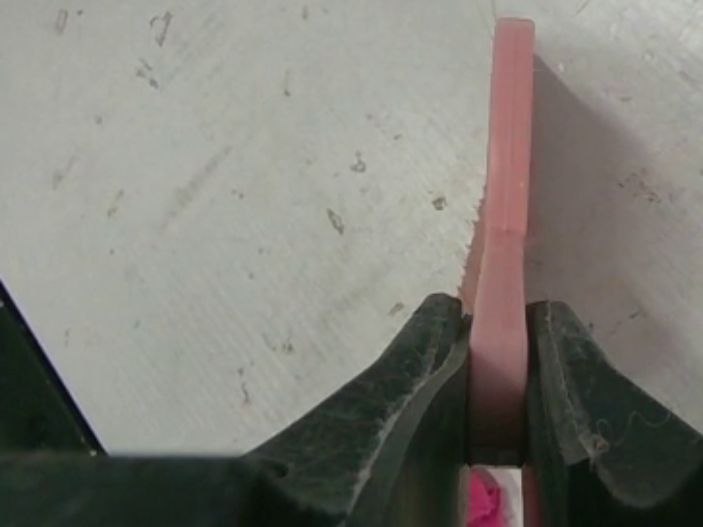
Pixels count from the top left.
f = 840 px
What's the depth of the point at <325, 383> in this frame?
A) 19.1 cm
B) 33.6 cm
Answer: B
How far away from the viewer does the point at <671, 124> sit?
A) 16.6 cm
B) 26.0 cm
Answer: B
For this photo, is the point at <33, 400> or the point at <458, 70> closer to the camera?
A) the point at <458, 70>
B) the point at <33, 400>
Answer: A
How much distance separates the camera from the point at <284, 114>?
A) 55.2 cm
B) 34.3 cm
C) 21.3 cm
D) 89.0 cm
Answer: B
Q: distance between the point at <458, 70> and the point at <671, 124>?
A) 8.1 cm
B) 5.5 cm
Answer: A
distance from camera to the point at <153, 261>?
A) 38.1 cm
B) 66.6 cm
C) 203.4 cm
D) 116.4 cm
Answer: A
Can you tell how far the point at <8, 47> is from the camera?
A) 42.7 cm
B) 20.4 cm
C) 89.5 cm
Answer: A
